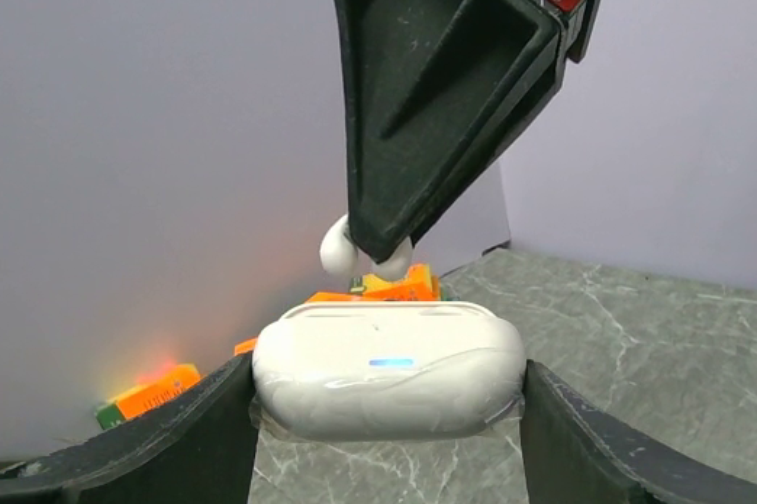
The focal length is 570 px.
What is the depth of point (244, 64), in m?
0.733
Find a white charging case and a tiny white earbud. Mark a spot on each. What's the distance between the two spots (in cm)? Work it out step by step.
White charging case: at (360, 370), depth ≈ 12.8 cm
Tiny white earbud: at (338, 251), depth ≈ 17.5 cm
Difference across the image ≈ 3.3 cm
Depth difference = 17.5 - 12.8 = 4.7 cm
Total distance = √(difference across the image² + depth difference²) = √(3.3² + 4.7²) = 5.7 cm
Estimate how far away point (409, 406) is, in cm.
12.9
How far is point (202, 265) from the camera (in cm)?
76.3
